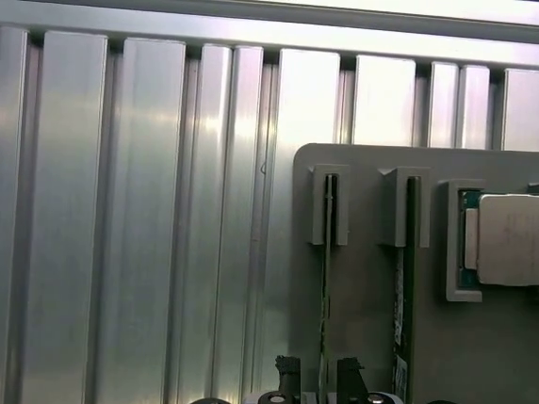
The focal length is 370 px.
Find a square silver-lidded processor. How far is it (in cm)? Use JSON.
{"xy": [515, 223], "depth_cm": 17.3}
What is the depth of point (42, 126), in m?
0.184
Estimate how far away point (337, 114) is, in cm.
19.3
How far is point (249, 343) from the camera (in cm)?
18.9
